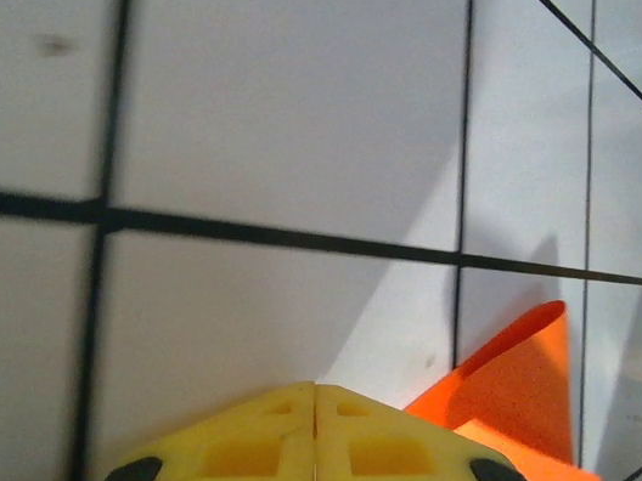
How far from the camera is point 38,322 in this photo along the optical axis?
2.60 inches

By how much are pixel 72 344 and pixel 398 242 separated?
77 mm

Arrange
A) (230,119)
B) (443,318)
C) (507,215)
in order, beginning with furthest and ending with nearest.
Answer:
(507,215)
(443,318)
(230,119)

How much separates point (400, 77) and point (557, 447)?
14.0 cm

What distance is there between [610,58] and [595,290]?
0.110 m

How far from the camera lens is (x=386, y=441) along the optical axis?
0.072 metres

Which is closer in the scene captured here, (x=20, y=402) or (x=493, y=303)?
(x=20, y=402)

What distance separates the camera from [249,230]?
90 millimetres

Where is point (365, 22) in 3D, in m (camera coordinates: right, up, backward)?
(0.010, 0.051, -0.112)

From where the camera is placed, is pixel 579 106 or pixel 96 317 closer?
pixel 96 317

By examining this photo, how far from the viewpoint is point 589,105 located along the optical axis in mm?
208

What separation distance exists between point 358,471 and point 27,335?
0.168 ft

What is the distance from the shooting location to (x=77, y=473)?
70mm

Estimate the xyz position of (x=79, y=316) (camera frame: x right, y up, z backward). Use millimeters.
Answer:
(-36, -11, -70)

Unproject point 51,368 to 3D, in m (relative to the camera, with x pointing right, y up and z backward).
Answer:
(-0.038, -0.018, -0.067)

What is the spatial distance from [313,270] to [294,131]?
0.029 m

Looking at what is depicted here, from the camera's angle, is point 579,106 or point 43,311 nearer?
point 43,311

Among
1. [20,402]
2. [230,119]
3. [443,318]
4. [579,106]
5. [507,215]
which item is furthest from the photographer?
[579,106]

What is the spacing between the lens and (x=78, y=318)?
7.0cm

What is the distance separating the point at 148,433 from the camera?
7.7 cm

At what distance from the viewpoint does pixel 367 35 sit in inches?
4.43

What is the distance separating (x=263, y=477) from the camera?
2.38 inches

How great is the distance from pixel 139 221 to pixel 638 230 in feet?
0.879
